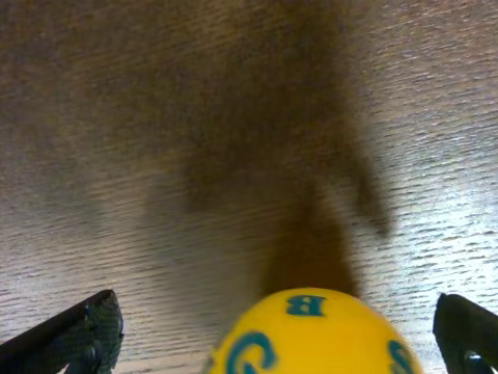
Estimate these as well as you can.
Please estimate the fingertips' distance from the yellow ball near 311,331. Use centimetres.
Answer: 2.1 cm
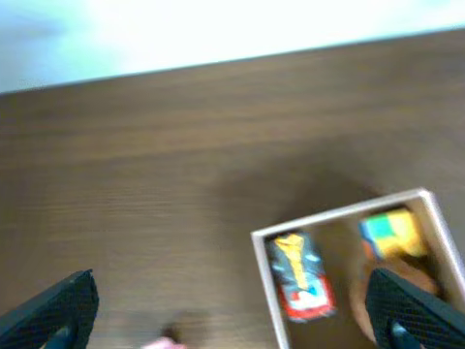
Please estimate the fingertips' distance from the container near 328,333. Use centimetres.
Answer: 36.6 cm
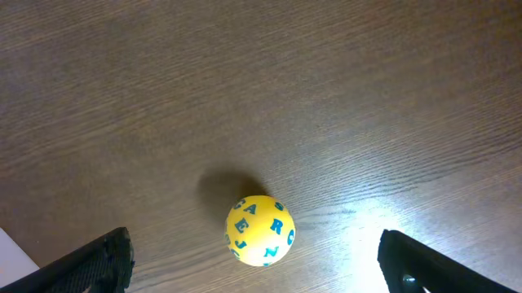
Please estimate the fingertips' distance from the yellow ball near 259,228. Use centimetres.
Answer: 13.7 cm
